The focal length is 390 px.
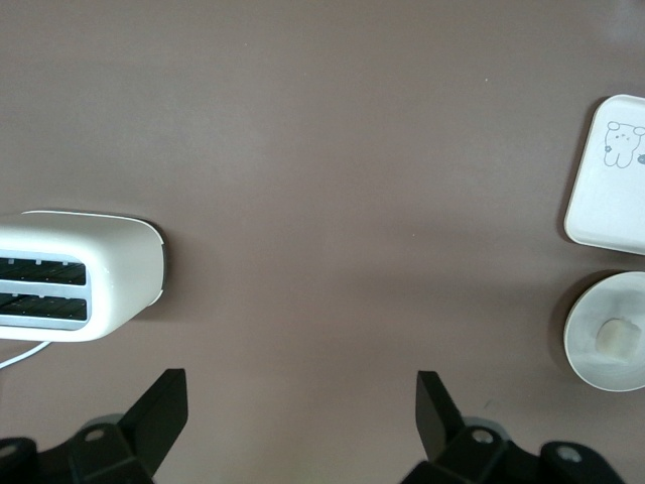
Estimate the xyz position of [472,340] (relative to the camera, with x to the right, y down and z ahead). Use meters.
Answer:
(0.235, 0.151, 0.625)

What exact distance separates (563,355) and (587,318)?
2.88 inches

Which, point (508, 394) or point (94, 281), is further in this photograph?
point (508, 394)

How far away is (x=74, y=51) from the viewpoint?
21.09 inches

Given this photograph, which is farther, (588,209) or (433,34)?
(588,209)

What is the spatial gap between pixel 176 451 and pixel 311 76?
629 millimetres

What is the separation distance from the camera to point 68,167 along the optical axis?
1.843 ft

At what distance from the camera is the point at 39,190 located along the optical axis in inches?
22.28

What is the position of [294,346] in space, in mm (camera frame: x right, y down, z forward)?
(-49, 158, 617)

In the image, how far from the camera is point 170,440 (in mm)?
135

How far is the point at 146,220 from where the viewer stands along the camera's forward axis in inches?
22.77

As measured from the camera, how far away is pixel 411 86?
0.557m

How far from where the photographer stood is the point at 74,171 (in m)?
0.563

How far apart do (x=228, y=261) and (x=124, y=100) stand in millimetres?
271

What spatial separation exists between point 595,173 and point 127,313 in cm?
68.4

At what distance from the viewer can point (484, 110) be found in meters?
0.565

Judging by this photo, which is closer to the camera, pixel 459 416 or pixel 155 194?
pixel 459 416
